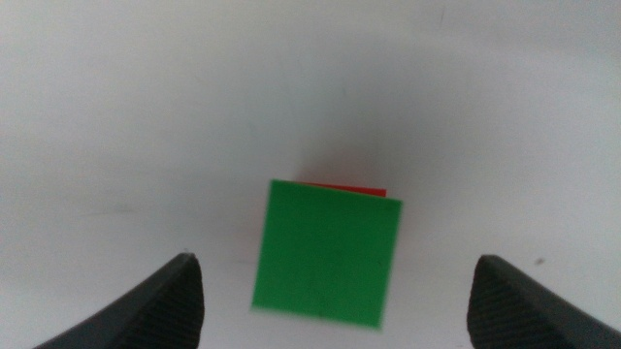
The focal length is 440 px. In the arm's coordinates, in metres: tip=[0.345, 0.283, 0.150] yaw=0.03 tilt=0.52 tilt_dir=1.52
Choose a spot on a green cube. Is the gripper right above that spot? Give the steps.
Green cube: pixel (327, 253)
Going straight down, the gripper lands at: (321, 284)
Error right in the picture ≈ 0.002 m
Error up in the picture ≈ 0.011 m
Picture right, in the arm's axes = (cos(yaw), sin(yaw)) = (cos(0.03), sin(0.03)) = (1.000, 0.030)
Picture up, in the arm's axes = (-sin(yaw), cos(yaw)) = (-0.030, 1.000)
Move = error right × picture right + error up × picture up = 0.002 × (1.000, 0.030) + 0.011 × (-0.030, 1.000) = (0.002, 0.011) m
Target = tip + move = (0.345, 0.283) + (0.002, 0.011) = (0.347, 0.294) m
Length of the move = √(0.002² + 0.011²) = 0.011 m
Lined up (within 0.02 m)? 0.011 < 0.02, so yes
